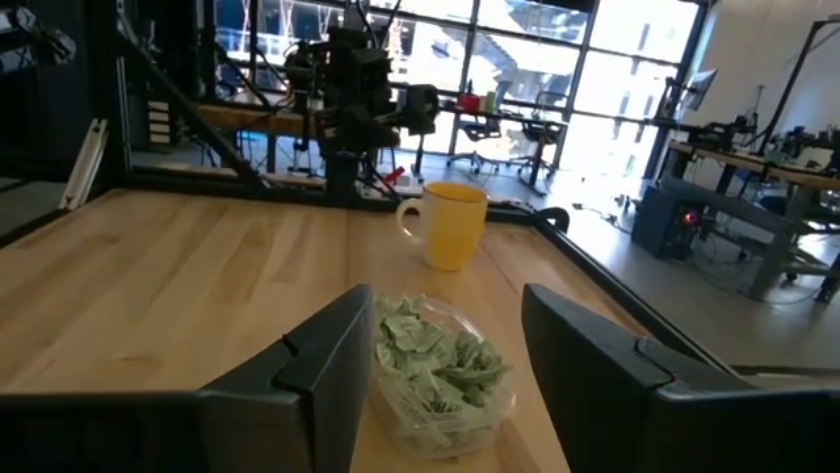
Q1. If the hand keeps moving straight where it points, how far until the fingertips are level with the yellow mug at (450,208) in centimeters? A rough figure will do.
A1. 41 centimeters

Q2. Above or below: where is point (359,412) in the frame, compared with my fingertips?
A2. below

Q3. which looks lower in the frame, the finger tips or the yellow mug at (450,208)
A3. the finger tips

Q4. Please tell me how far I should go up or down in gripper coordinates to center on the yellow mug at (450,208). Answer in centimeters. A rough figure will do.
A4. down 10 centimeters

